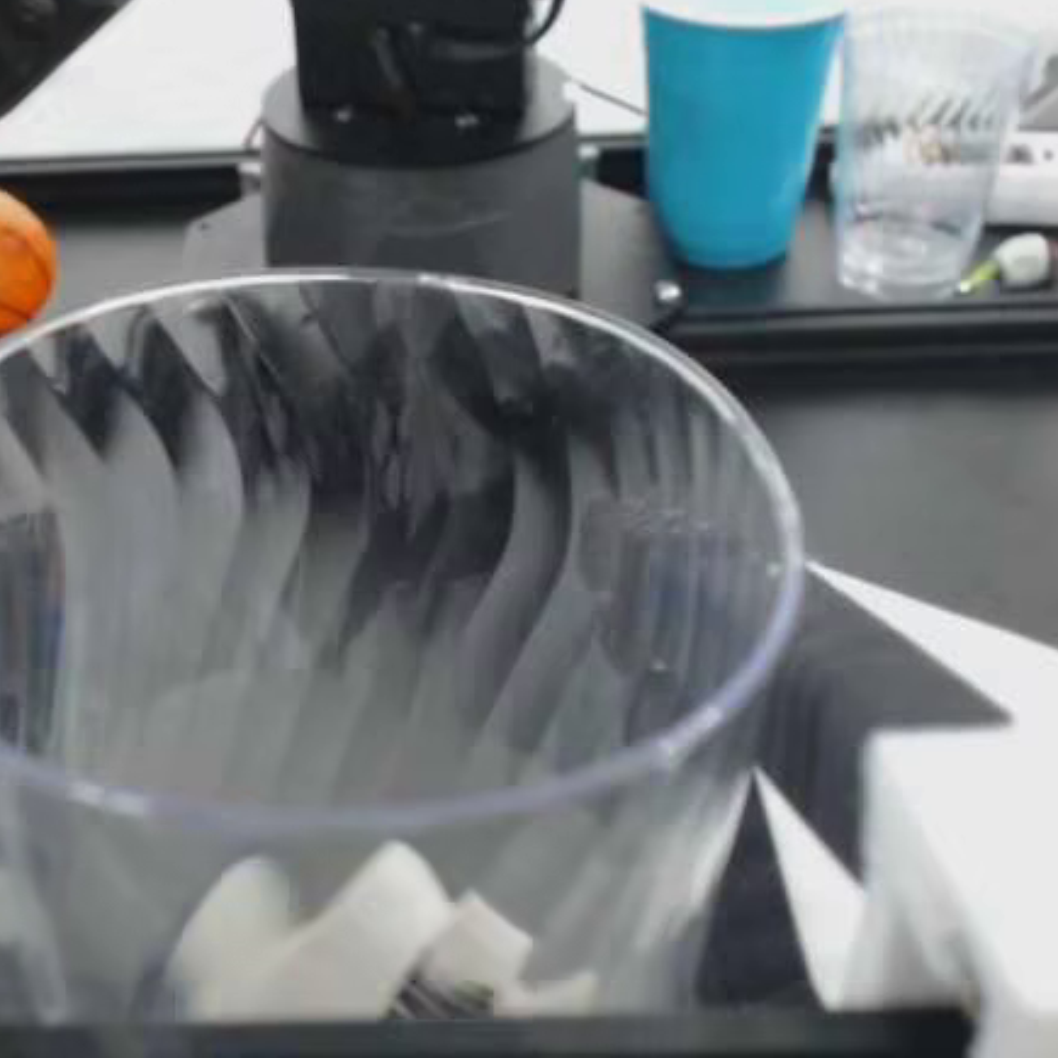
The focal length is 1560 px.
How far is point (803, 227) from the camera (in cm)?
69.6
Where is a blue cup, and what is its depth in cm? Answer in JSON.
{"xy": [740, 37], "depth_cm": 60.3}
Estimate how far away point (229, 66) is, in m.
0.849
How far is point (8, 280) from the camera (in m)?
0.628
